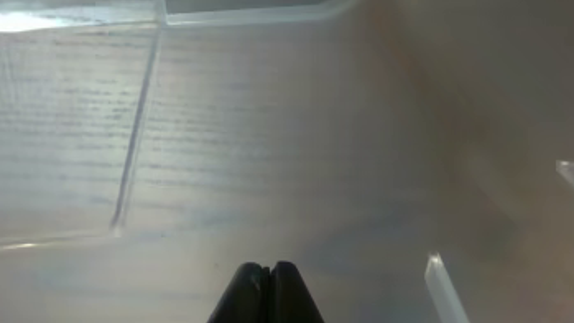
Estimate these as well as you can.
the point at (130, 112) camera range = 0.211 m
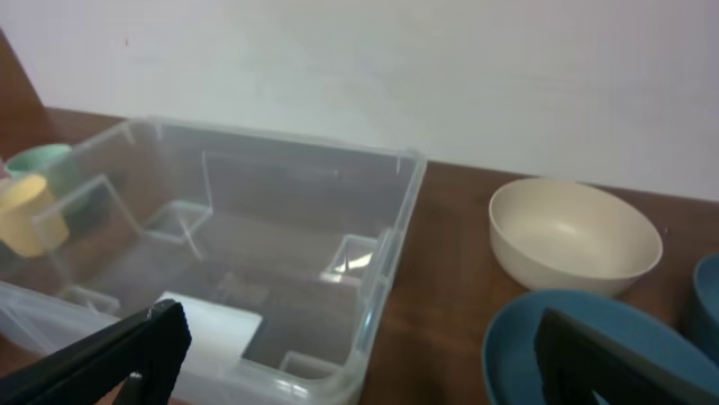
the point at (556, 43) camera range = 0.447 m
